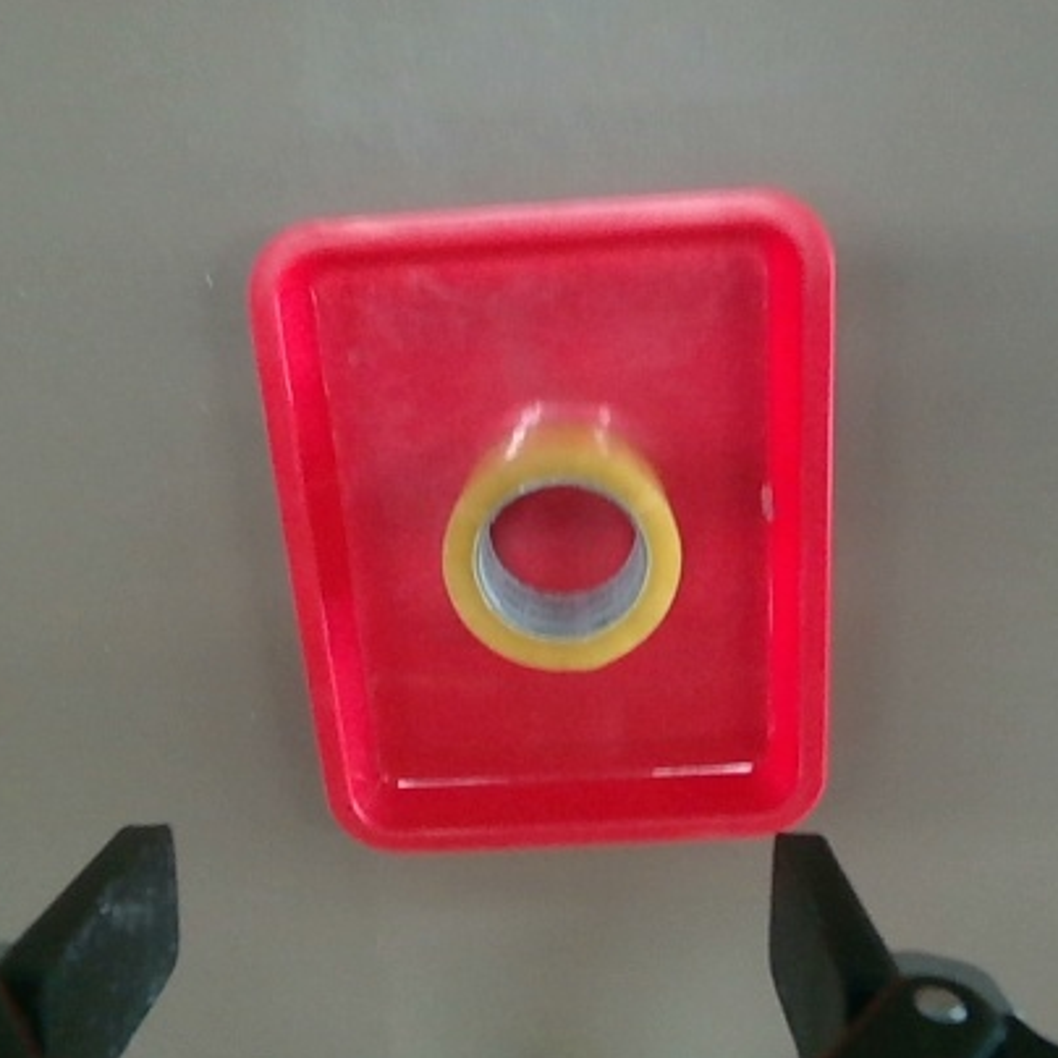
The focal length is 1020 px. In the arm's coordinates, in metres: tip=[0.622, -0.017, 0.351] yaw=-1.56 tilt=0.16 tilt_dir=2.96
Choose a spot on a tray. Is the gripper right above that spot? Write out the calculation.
Tray: pixel (729, 381)
Spot straight below the gripper: (543, 415)
Gap right in the image ≈ 0.091 m
Gap up in the image ≈ 0.016 m
Image right, in the arm's axes = (cos(yaw), sin(yaw)) = (cos(-1.56), sin(-1.56)) = (0.011, -1.000)
Image up, in the arm's axes = (-sin(yaw), cos(yaw)) = (1.000, 0.011)
Move = gap right * image right + gap up * image up = 0.091 * (0.011, -1.000) + 0.016 * (1.000, 0.011) = (0.017, -0.091) m
New position = tip + move = (0.622, -0.017) + (0.017, -0.091) = (0.639, -0.108) m
Distance to move = sqrt(0.017^2 + (-0.091)^2) = 0.093 m
Lined up (within 0.02 m)? 0.093 >= 0.02, so no
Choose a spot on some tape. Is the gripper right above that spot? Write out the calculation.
Tape: pixel (561, 648)
Spot straight below the gripper: (543, 415)
Gap right in the image ≈ 0.008 m
Gap up in the image ≈ -0.106 m
Image right, in the arm's axes = (cos(yaw), sin(yaw)) = (cos(-1.56), sin(-1.56)) = (0.011, -1.000)
Image up, in the arm's axes = (-sin(yaw), cos(yaw)) = (1.000, 0.011)
Move = gap right * image right + gap up * image up = 0.008 * (0.011, -1.000) + (-0.106) * (1.000, 0.011) = (-0.106, -0.009) m
New position = tip + move = (0.622, -0.017) + (-0.106, -0.009) = (0.516, -0.026) m
Distance to move = sqrt((-0.106)^2 + (-0.009)^2) = 0.106 m
Lined up (within 0.02 m)? 0.106 >= 0.02, so no
